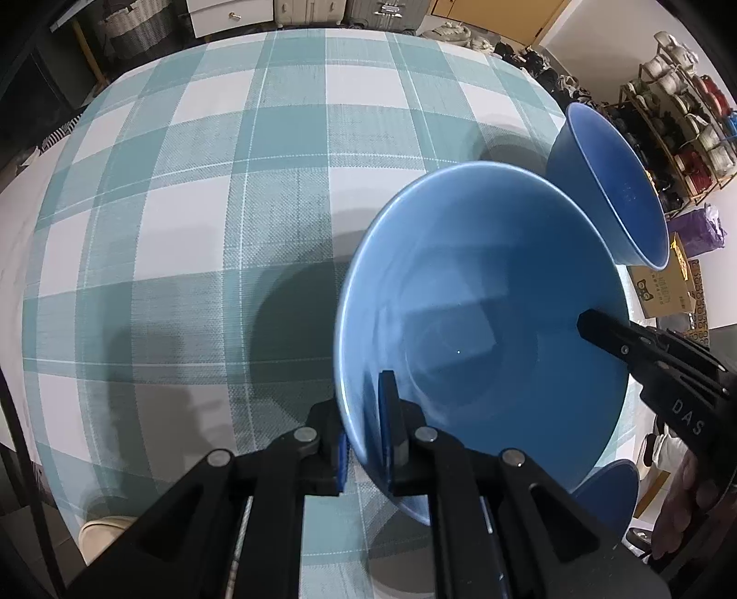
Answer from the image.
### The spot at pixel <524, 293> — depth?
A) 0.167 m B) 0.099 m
A

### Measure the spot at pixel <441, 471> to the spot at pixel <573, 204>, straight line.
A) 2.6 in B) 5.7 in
B

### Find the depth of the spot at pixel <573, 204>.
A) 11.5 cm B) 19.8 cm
A

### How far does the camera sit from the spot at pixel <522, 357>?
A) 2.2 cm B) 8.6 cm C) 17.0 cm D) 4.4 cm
C

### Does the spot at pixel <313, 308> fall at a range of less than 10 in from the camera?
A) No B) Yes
B

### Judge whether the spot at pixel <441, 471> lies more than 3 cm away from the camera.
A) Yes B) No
A

